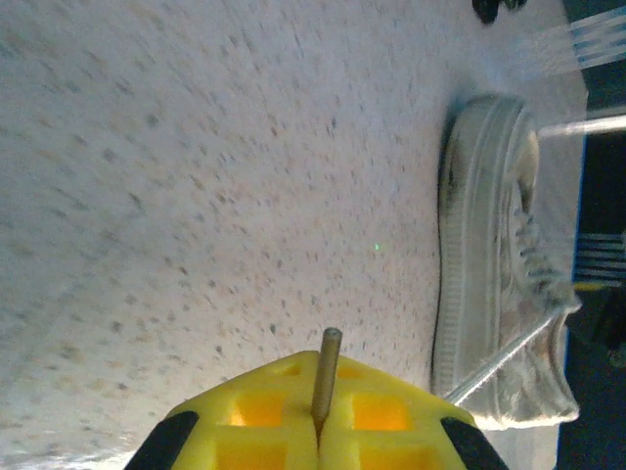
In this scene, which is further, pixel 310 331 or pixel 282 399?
pixel 310 331

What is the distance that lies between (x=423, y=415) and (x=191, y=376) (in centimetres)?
10.2

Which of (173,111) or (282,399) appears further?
(173,111)

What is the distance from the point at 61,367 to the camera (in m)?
0.109

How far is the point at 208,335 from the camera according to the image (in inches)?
5.71

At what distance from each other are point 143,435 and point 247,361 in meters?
0.046

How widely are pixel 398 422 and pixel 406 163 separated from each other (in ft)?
0.659

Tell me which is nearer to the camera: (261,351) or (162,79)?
(162,79)

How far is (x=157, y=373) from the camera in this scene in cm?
13.1

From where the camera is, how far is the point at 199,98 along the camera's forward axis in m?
0.138

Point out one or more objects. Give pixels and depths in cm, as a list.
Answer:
- sneaker (489,246): 25.9 cm

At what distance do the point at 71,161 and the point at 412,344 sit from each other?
22.8cm

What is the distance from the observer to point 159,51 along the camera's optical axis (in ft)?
0.417

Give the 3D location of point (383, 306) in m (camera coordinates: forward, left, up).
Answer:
(0.234, -0.044, -0.044)

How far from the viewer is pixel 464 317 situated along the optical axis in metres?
0.272

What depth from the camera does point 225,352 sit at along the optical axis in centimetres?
15.1

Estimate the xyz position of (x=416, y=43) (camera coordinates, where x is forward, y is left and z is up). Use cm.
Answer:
(25.1, -6.9, 12.7)

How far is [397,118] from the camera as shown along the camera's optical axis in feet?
0.780
